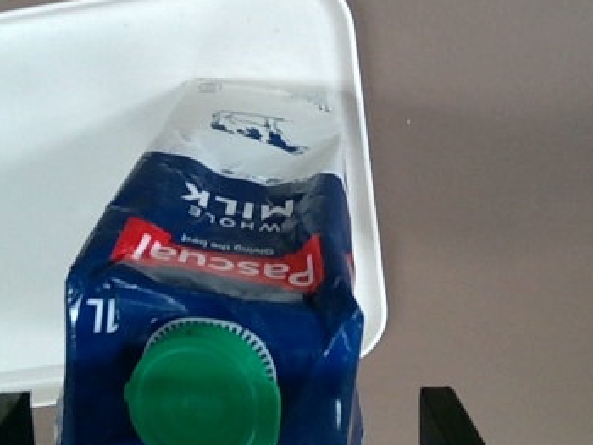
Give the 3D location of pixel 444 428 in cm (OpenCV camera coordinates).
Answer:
(2.9, 4.0, 13.3)

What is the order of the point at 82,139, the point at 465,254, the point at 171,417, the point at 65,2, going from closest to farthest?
the point at 171,417 < the point at 65,2 < the point at 82,139 < the point at 465,254

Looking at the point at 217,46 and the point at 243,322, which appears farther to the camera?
the point at 217,46

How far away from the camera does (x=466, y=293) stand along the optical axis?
37.3 cm

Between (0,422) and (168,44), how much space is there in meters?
0.22

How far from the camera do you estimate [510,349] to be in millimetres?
388

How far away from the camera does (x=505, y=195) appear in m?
0.35

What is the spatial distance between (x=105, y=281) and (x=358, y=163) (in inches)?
7.95

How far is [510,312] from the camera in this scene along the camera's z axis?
14.92 inches

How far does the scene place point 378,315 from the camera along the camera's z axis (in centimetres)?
37.1

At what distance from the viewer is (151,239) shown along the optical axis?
172 mm

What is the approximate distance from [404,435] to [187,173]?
10.45 inches

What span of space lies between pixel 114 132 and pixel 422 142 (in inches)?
6.20

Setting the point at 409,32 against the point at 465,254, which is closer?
the point at 409,32

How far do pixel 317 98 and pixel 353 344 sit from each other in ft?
0.57

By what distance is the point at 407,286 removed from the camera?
14.58 inches

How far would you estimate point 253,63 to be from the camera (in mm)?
314

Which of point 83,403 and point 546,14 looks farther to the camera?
point 546,14

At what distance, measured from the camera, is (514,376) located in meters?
0.40

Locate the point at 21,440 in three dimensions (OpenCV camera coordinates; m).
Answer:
(-0.060, 0.048, 0.145)

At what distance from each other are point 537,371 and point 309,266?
10.74 inches

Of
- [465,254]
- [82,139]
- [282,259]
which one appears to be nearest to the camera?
[282,259]

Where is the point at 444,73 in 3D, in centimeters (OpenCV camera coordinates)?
(7.4, -7.5, 32.4)
